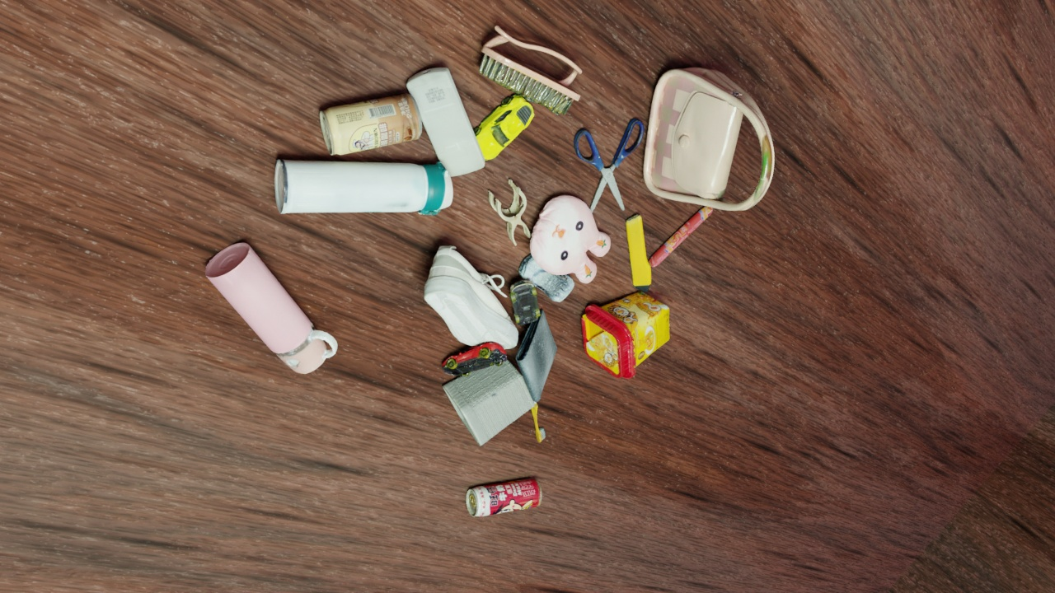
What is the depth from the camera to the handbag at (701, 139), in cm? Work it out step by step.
Edges: (710, 69), (710, 208)
Physical span across the view: about 19.9 cm
Span in the image = 208 - 69 = 139 px
Focal length: about 760 px
Distance = focal length * physical span / span in the image = 760 * 19.9 / 139 = 108.8 cm
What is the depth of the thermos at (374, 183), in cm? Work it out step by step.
Edges: (274, 188), (453, 188)
Physical span across the view: about 23.2 cm
Span in the image = 453 - 274 = 179 px
Distance = focal length * physical span / span in the image = 760 * 23.2 / 179 = 98.5 cm
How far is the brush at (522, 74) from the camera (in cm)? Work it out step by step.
Edges: (481, 50), (580, 96)
Physical span across the view: about 14.4 cm
Span in the image = sqrt((580 - 481)^2 + (96 - 50)^2) = 109 px
Distance = focal length * physical span / span in the image = 760 * 14.4 / 109 = 100.4 cm
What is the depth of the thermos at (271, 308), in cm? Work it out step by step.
Edges: (218, 252), (321, 365)
Physical span across the view: about 20.3 cm
Span in the image = sqrt((321 - 218)^2 + (365 - 252)^2) = 153 px
Distance = focal length * physical span / span in the image = 760 * 20.3 / 153 = 100.8 cm
